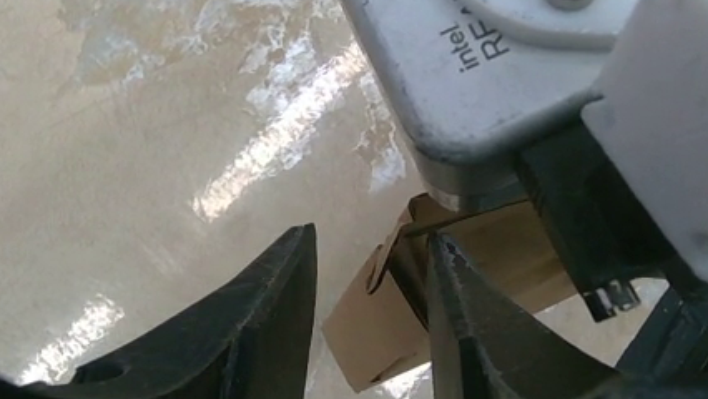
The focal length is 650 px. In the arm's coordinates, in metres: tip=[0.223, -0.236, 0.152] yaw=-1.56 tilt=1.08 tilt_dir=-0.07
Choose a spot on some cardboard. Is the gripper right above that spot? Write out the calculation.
Cardboard: pixel (374, 331)
Spot straight below the gripper: (370, 243)
Error right in the picture ≈ 0.007 m
Error up in the picture ≈ -0.022 m
Picture right, in the arm's axes = (cos(yaw), sin(yaw)) = (cos(-1.56), sin(-1.56)) = (0.011, -1.000)
Picture up, in the arm's axes = (-sin(yaw), cos(yaw)) = (1.000, 0.011)
Move = error right × picture right + error up × picture up = 0.007 × (0.011, -1.000) + (-0.022) × (1.000, 0.011) = (-0.022, -0.007) m
New position = tip + move = (0.223, -0.236) + (-0.022, -0.007) = (0.201, -0.243) m
Distance to move = √((-0.022)² + (-0.007)²) = 0.023 m
Lined up (within 0.02 m)? 0.023 ≥ 0.02, so no
